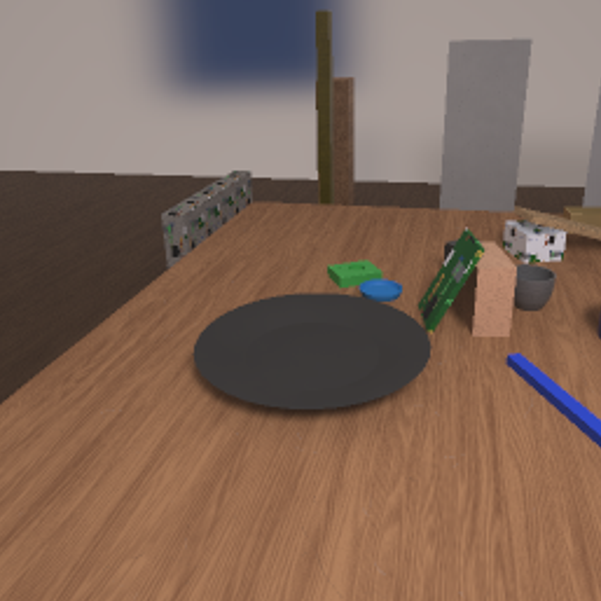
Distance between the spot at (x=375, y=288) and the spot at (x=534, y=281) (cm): 20.6 cm
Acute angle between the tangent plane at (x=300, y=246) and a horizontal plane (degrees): 0 deg
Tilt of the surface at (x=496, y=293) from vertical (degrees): 0 deg
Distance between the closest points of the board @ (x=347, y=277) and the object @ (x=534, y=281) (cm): 16.9 cm
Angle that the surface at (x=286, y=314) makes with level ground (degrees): 16 deg
